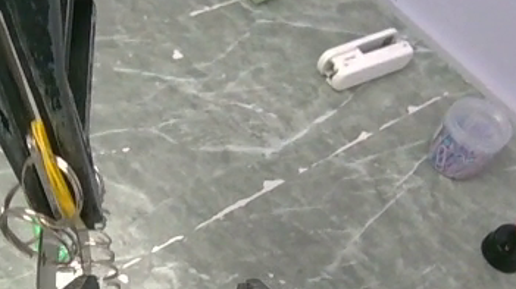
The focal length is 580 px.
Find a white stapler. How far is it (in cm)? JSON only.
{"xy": [380, 53], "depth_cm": 60.0}
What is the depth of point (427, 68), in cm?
63.9
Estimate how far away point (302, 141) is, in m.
0.561
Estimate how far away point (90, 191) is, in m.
0.156
